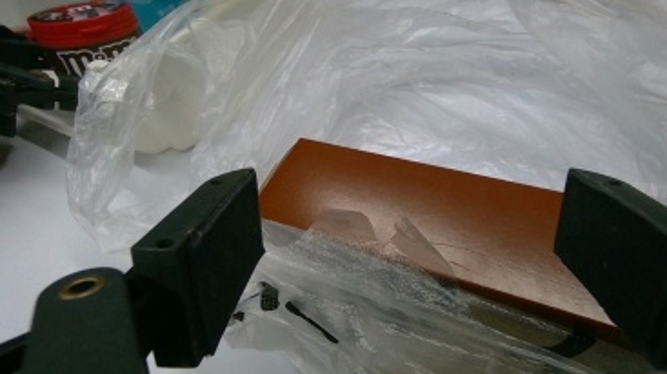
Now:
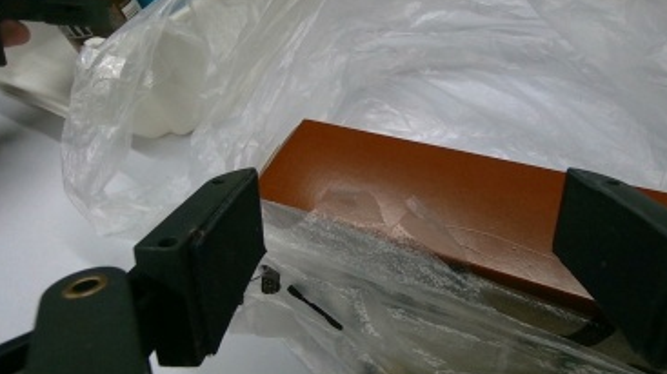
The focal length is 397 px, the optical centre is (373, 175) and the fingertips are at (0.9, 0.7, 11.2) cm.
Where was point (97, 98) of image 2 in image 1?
[100, 121]
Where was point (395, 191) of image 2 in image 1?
[387, 209]
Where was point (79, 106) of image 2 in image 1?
[83, 128]
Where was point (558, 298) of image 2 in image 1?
[542, 312]
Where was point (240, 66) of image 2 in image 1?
[238, 85]
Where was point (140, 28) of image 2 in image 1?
[142, 52]
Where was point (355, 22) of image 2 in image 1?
[349, 40]
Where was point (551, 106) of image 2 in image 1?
[540, 119]
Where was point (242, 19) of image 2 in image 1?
[240, 40]
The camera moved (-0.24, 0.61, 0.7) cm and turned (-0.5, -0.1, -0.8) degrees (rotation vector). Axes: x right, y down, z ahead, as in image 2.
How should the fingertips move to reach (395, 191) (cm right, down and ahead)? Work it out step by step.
Match in image 1: (387, 209)
Lens distortion: small
Without the rotation = (387, 209) rotated by (0.5, 0.1, 0.8) degrees = (387, 206)
Shift in y = 206 - 191 = 15 px
Pixels from centre = 206 - 175 = 31 px
Depth = (focal length * move down - pixels from centre * move ahead) / shift = (397 * 0.61 - 31 * 0.7) / 15 = (242.17 - 21.7) / 15 = 220.47 / 15 = 14.7 cm
Right of the camera = (x - centre x) * depth / focal length = (395 - 373) * 14.7 / 397 = 0.8 cm
Down from the camera = (y - centre y) * depth / focal length = (191 - 175) * 14.7 / 397 = 0.6 cm
From the fingertips = (right, down, depth) - fingertips = (0.8, 0.6, 14.7) - (0.9, 0.7, 11.2) = (-0.1, -0.1, 3.5) cm
Between the fingers? no
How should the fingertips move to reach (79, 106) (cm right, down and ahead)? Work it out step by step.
Match in image 1: (83, 128)
Lens distortion: small
Without the rotation = (83, 128) rotated by (0.5, 0.1, 0.8) degrees = (84, 121)
Shift in y = 121 - 106 = 15 px
Pixels from centre = 121 - 175 = -54 px
Depth = (focal length * move down - pixels from centre * move ahead) / shift = (397 * 0.61 - (-54) * 0.7) / 15 = (242.17 - (-37.8)) / 15 = 279.97 / 15 = 18.7 cm
Right of the camera ~ -14.1 cm
Down from the camera ~ -3.3 cm
From the fingertips = (right, down, depth) - fingertips = (-14.1, -3.3, 18.7) - (0.9, 0.7, 11.2) = (-15.0, -4.0, 7.5) cm
Between the fingers? no
